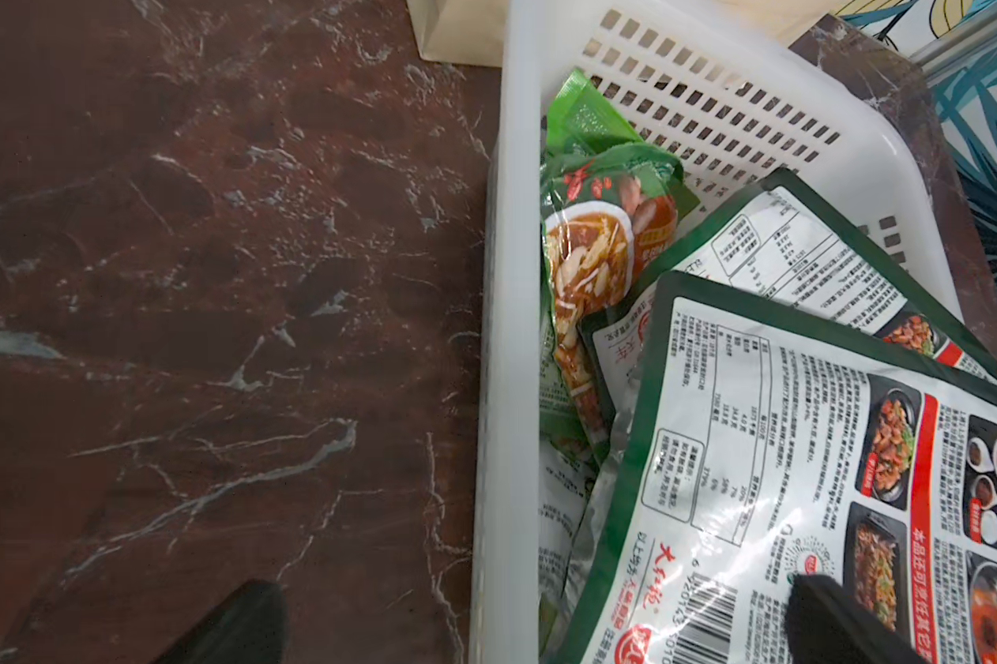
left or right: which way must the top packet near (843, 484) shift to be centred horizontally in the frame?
left
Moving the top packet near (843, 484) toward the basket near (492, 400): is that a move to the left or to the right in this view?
left
